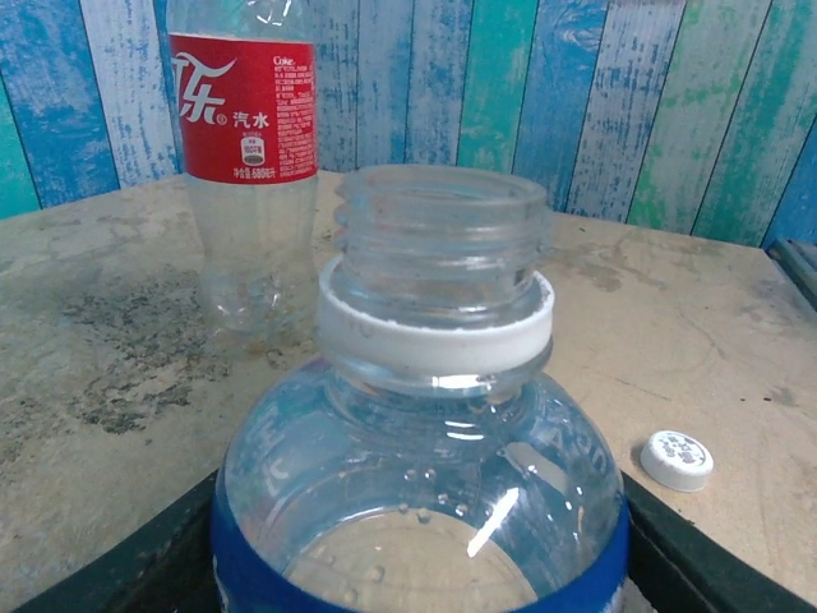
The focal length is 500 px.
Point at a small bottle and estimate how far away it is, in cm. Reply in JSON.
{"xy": [243, 54], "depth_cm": 21.7}
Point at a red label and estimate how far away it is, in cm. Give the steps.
Pixel: (245, 92)
Endpoints: (243, 41), (243, 183)
Size in pixels = 183 - 41 = 142 px
True size ≈ 6.2 cm
Distance = focal length · true size / size in pixels = 500 · 6.2 / 142 = 21.8 cm
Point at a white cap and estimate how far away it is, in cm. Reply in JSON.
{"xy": [677, 460], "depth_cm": 23.0}
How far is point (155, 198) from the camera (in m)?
0.550
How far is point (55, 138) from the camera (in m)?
0.508
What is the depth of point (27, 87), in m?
0.475
